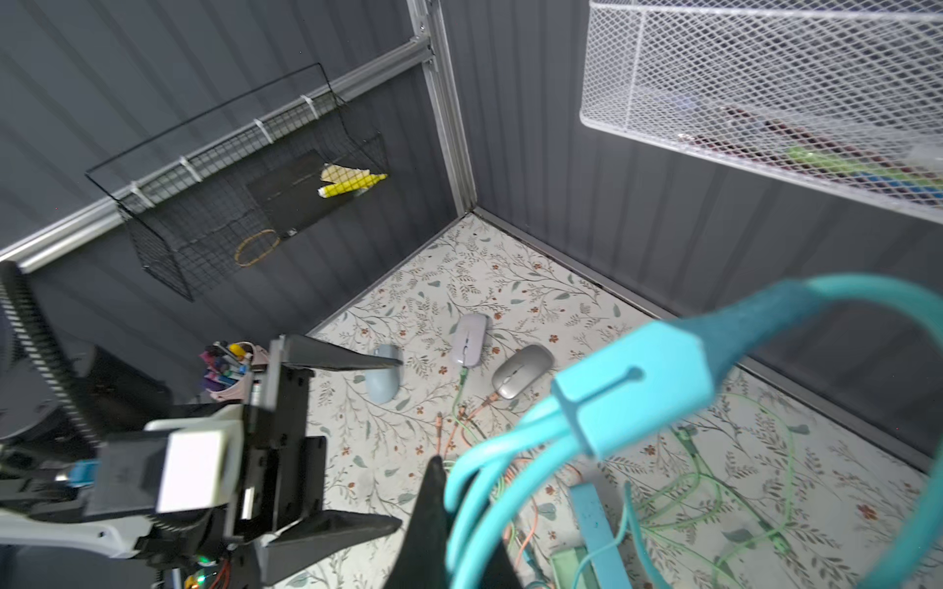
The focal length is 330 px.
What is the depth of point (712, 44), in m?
0.262
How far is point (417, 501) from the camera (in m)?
0.076
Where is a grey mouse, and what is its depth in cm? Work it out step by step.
Location: (532, 361)
Edges: (496, 391), (546, 349)
Size in the image = √((546 − 496)² + (391 − 349)²) = 65 px
Real size ≈ 11.5 cm
Depth = focal length × real size ÷ size in the image = 330 × 11.5 ÷ 65 = 58.4 cm
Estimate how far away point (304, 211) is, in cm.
52.7
